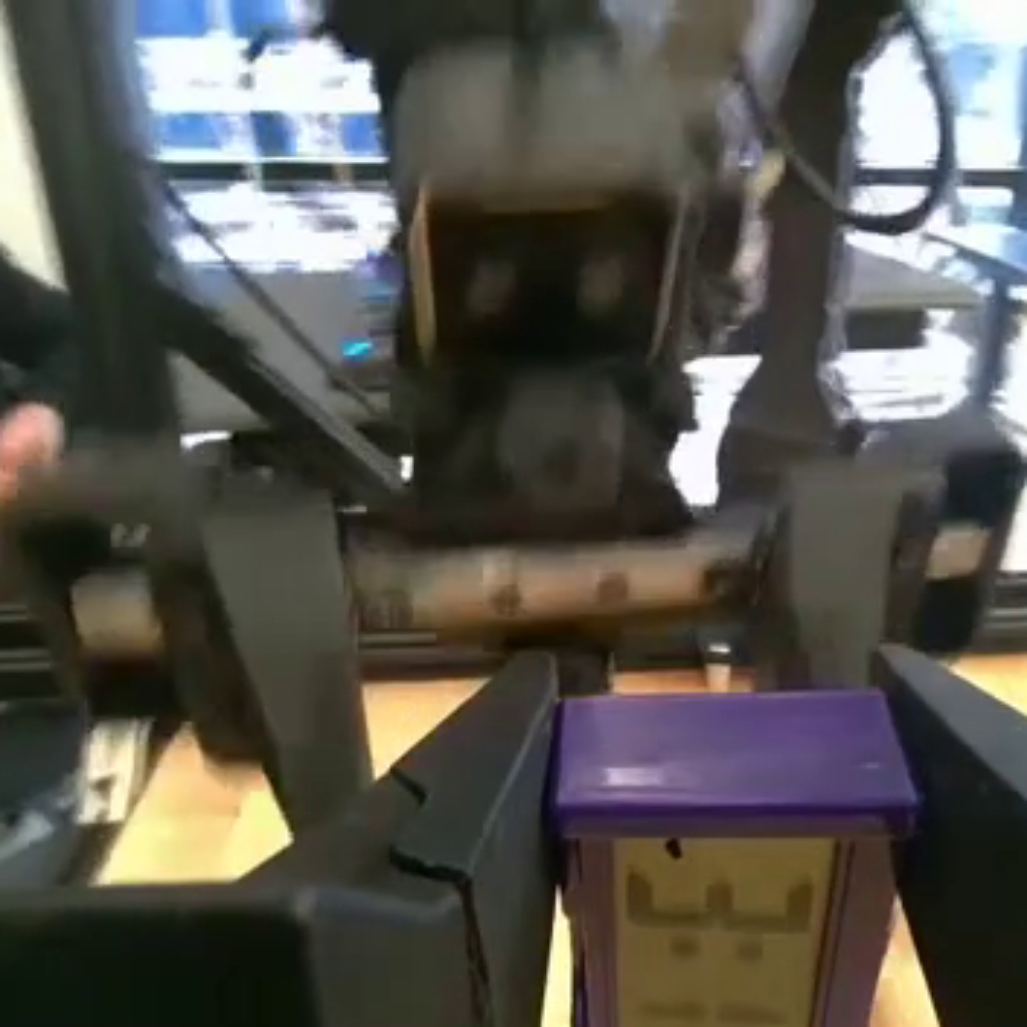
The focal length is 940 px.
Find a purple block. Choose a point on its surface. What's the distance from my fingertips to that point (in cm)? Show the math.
Where the fingertips would meet: at (734, 680), depth ~ 10.9 cm
Purple block: at (734, 801), depth ~ 8.1 cm
Ahead = object depth - fingertip depth = 8.1 - 10.9 = -2.8 cm
Right of the fingertips ~ -0.3 cm
Down from the fingertips ~ 0.6 cm
Distance = sqrt(ahead**2 + right**2 + down**2) = sqrt((-2.8)**2 + (-0.3)**2 + 0.6**2) = 2.9 cm
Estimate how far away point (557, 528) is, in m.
0.178
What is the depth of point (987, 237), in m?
2.531
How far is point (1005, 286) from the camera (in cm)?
244.3
